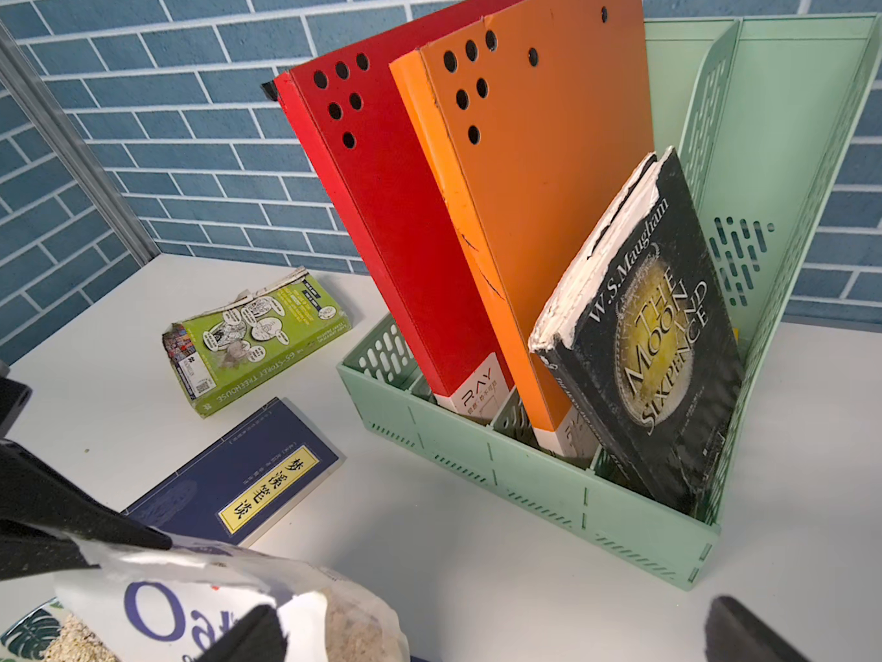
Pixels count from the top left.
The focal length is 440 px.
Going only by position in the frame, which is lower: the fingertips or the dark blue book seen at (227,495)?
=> The fingertips are lower in the frame.
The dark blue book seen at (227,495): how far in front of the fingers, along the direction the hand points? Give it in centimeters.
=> 26.6 cm more.
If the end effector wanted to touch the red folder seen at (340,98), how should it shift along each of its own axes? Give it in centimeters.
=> Measured from the fingertips in gripper coordinates, the red folder seen at (340,98) lies 8.4 cm to the left, 10.5 cm up and 22.6 cm forward.
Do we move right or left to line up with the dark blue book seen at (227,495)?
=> Hmm, left.
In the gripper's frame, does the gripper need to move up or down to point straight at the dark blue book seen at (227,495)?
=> Move the gripper down.
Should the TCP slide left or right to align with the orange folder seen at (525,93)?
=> Right.
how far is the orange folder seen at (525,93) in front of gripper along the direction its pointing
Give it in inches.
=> Looks like 8.5 in.
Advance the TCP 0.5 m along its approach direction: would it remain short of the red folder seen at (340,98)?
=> No
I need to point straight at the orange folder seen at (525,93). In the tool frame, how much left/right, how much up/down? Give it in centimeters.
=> Go 2.2 cm to the right and 10.7 cm up.
